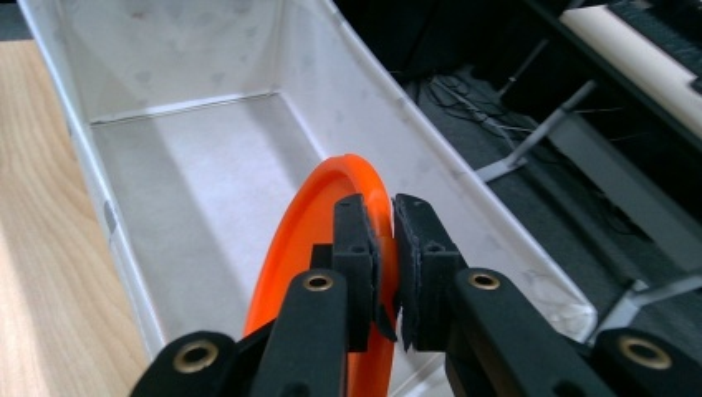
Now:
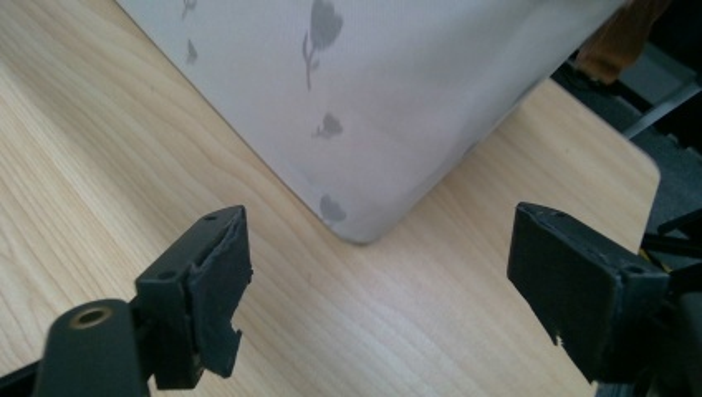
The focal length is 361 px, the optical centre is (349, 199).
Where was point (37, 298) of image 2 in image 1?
out of view
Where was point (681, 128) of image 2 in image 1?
out of view
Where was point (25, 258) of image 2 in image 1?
out of view
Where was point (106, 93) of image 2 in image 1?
[96, 361]
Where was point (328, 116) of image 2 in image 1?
out of view
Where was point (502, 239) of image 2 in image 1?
out of view
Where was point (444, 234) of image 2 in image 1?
out of view
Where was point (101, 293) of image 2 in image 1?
out of view
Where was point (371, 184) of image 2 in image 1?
out of view
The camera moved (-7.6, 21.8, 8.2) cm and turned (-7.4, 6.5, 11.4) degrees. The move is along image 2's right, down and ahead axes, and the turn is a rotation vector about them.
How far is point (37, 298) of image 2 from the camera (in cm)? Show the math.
In image 1: out of view, so can't triangulate
Estimated depth ≈ 16.6 cm
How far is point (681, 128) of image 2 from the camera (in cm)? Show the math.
In image 1: out of view, so can't triangulate
Estimated depth ≈ 167.9 cm
